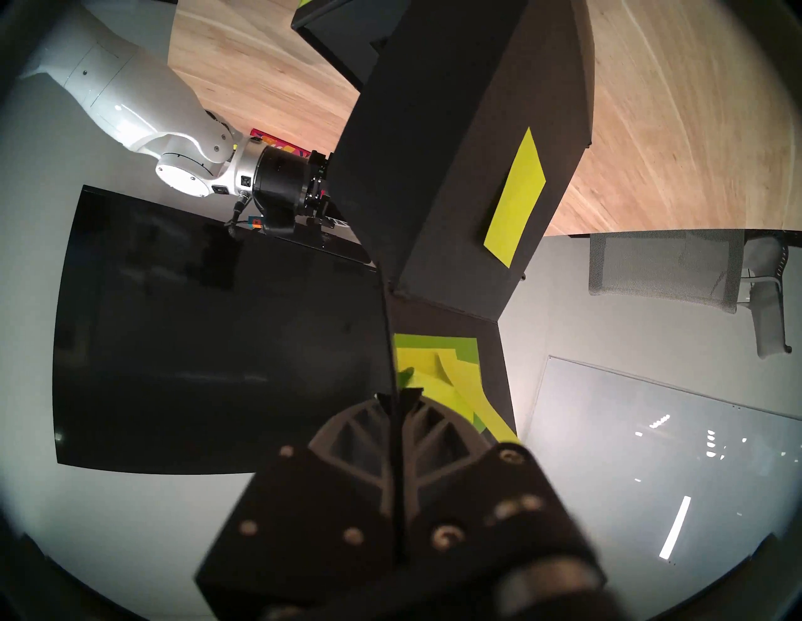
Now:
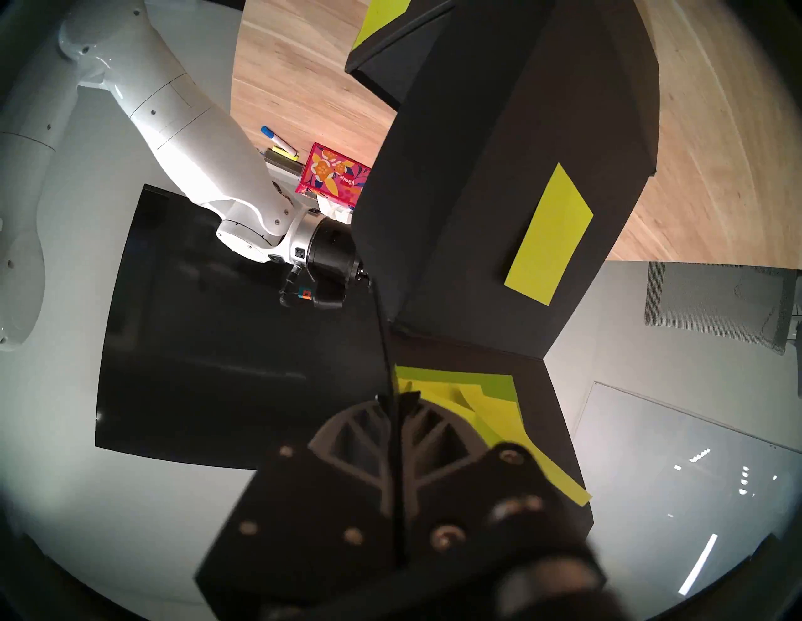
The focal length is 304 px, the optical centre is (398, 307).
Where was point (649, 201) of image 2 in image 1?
[585, 172]
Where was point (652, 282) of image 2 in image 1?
[594, 254]
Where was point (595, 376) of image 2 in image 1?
[549, 350]
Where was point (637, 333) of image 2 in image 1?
[584, 304]
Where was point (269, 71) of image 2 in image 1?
[202, 58]
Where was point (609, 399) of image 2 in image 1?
[564, 371]
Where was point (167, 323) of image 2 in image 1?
[112, 328]
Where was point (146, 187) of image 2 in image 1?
[85, 188]
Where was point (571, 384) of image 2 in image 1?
[526, 360]
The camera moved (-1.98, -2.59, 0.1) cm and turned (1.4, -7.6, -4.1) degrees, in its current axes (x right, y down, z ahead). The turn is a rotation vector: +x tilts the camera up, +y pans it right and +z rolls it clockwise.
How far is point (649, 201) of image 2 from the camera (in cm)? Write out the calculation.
Match in image 1: (585, 172)
Lens distortion: too large to triangulate
Depth by eye: about 53.1 cm
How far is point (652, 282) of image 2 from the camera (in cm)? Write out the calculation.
Match in image 1: (594, 254)
Lens distortion: too large to triangulate
Depth by eye: about 86.0 cm
